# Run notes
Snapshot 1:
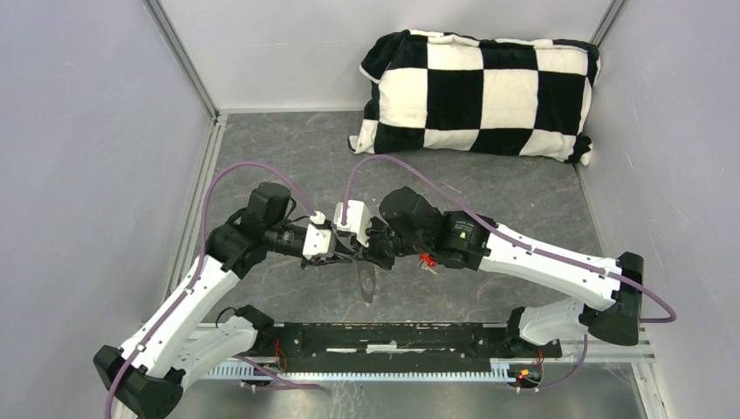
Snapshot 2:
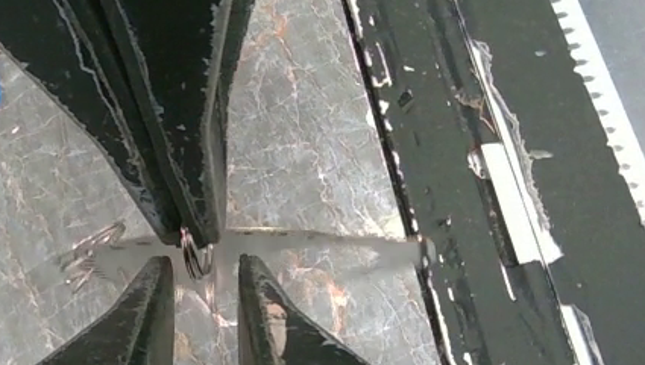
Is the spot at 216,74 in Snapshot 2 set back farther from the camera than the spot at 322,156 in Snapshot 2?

no

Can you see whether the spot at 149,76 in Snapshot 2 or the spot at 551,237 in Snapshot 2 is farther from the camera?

spot at 551,237 in Snapshot 2

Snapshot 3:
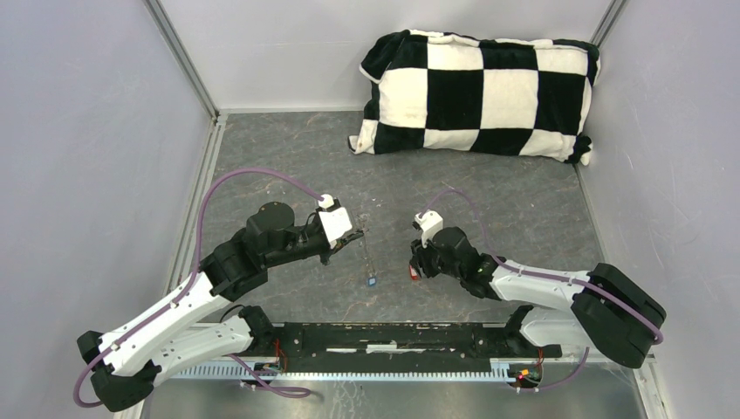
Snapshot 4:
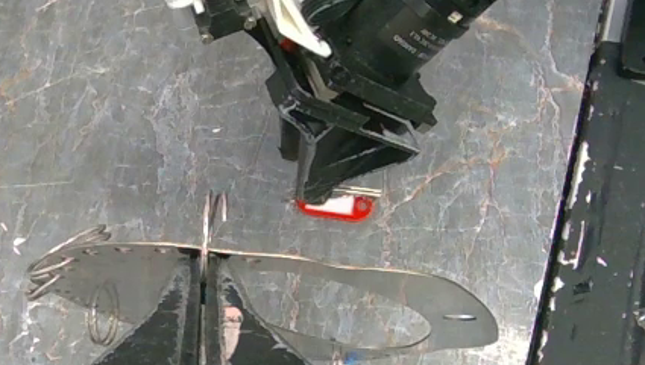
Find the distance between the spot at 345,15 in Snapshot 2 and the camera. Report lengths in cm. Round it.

42

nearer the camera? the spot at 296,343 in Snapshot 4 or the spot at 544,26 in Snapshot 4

spot at 296,343 in Snapshot 4

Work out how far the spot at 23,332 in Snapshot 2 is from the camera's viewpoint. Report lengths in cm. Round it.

36

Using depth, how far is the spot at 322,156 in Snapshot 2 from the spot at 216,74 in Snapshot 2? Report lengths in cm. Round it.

30

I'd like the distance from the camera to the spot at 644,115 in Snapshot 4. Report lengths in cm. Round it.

44

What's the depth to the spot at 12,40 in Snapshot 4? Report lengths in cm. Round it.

50

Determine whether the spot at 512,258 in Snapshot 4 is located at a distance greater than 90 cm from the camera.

no

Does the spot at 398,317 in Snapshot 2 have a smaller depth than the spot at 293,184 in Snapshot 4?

yes

